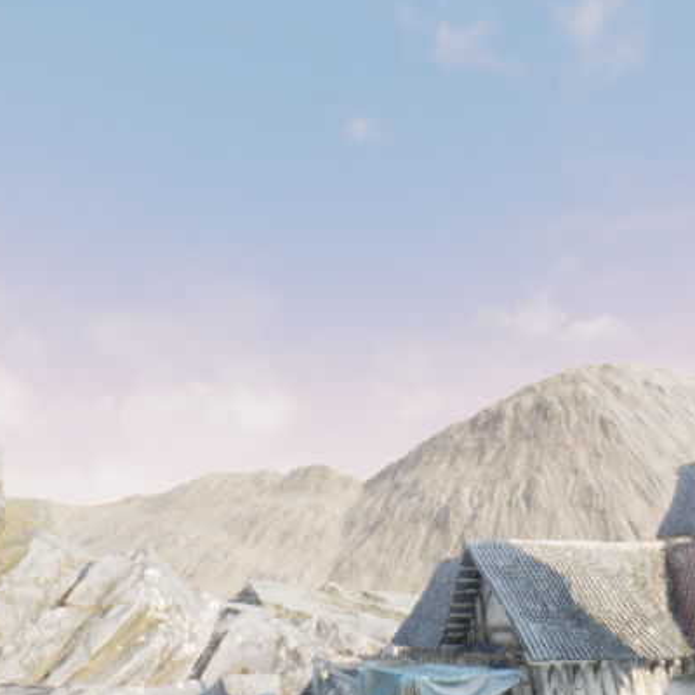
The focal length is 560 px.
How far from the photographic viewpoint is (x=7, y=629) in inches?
962

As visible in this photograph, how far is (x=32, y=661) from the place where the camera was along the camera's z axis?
23.3 metres

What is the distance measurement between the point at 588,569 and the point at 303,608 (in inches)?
944

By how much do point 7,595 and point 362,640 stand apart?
17021 mm

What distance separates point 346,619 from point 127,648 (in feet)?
54.1

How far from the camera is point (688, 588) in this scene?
712 inches

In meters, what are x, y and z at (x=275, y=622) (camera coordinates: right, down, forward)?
(-3.68, 13.71, 29.39)

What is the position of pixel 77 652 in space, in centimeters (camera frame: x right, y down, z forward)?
(-1083, 1204, 2325)

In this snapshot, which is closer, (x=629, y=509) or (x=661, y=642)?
(x=661, y=642)

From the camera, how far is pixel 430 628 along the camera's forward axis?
21712mm

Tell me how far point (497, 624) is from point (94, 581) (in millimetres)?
19070

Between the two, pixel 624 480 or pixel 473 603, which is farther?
pixel 624 480

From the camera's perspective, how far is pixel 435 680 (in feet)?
47.8

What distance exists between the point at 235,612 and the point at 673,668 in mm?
19795

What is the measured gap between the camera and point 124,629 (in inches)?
965

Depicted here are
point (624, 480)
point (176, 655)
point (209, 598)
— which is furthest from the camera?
point (624, 480)

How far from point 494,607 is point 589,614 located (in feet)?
8.74

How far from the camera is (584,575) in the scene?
59.1ft

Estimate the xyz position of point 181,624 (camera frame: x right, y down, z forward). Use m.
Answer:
(-7.46, 12.24, 26.00)

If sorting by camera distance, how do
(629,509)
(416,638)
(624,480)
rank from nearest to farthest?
(416,638) → (629,509) → (624,480)

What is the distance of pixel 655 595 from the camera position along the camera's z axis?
18.1 meters

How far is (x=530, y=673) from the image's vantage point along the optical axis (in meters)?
15.4
